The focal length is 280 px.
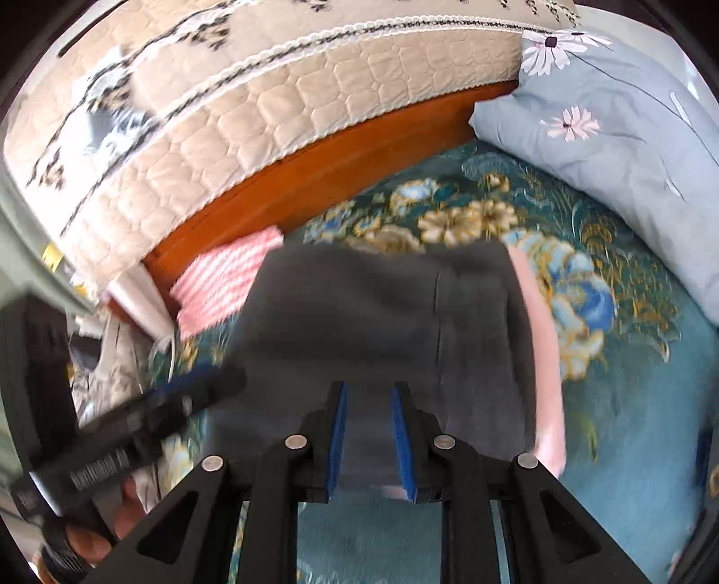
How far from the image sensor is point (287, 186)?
417 millimetres

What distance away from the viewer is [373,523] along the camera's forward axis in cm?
19.5

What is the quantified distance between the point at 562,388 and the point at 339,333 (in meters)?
0.221

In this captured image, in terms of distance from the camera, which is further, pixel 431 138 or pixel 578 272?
pixel 431 138

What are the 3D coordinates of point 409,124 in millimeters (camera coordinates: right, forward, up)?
(86, 423, 357)

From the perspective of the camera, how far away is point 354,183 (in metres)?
0.469

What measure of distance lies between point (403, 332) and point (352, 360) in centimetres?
3.2

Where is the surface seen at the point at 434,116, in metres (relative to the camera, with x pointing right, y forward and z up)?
(0.140, 0.427, 0.391)

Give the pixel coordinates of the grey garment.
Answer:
[382, 309]

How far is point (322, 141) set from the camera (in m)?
0.393

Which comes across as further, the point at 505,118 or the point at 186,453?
the point at 505,118

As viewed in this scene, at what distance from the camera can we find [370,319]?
0.518 feet

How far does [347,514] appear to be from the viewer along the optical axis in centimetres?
20.5

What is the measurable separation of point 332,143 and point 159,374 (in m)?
0.489

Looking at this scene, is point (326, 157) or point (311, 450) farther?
point (326, 157)

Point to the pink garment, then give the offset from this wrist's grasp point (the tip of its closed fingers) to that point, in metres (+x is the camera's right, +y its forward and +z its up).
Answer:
[540,360], offset (0.136, 0.051, 0.002)

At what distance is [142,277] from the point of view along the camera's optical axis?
358 mm

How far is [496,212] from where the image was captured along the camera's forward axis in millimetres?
356

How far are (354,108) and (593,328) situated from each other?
1.518 feet
